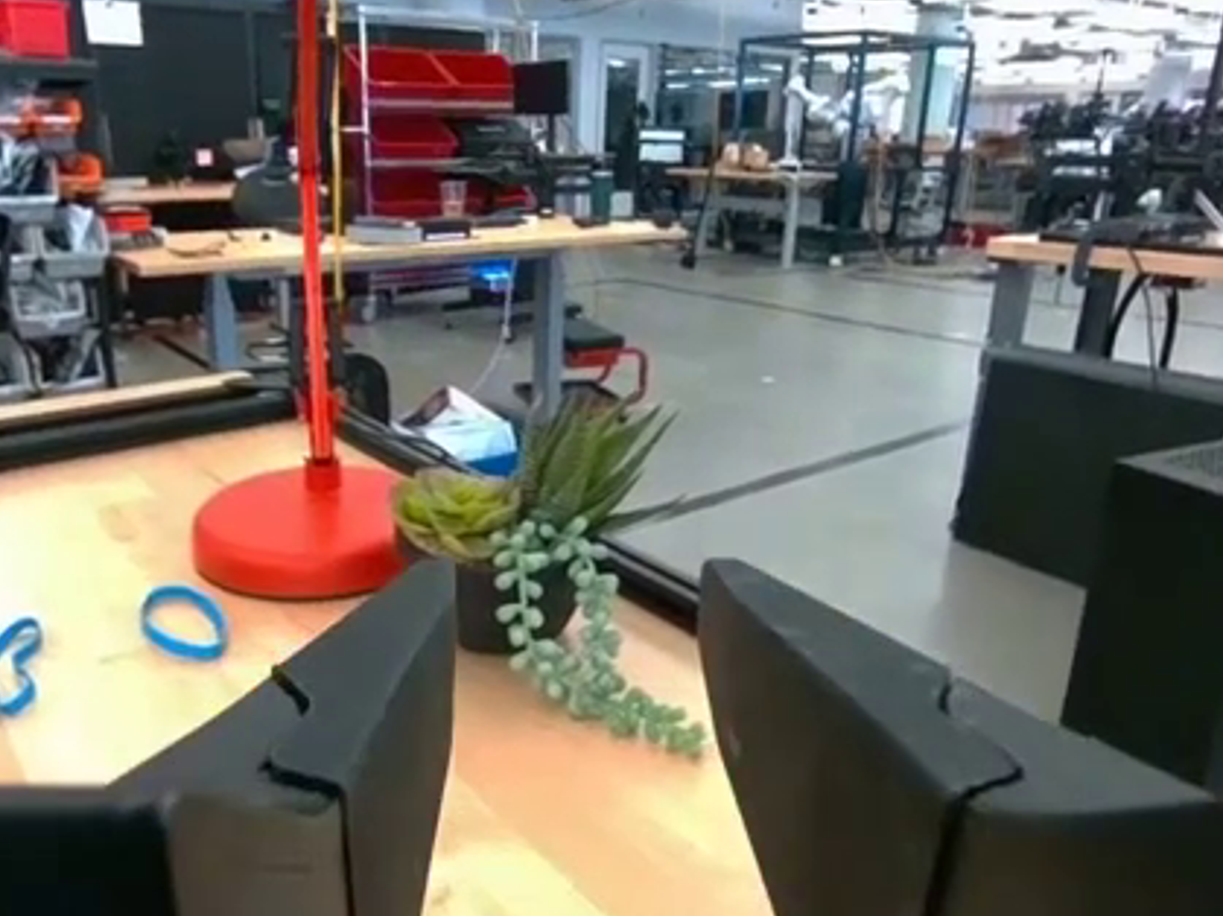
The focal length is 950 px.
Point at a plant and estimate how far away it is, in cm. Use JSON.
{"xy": [456, 506], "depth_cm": 44.8}
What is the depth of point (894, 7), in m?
5.137
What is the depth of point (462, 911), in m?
0.311
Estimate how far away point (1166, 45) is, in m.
4.762
